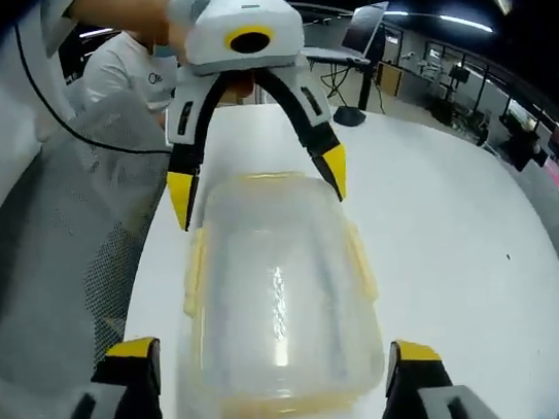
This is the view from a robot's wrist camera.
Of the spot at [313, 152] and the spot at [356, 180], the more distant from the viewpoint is the spot at [356, 180].
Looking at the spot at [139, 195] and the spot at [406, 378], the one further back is the spot at [139, 195].
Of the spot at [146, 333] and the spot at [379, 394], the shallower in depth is the spot at [379, 394].
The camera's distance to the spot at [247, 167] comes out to 0.319 meters.
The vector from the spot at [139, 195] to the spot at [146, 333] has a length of 0.197 meters.
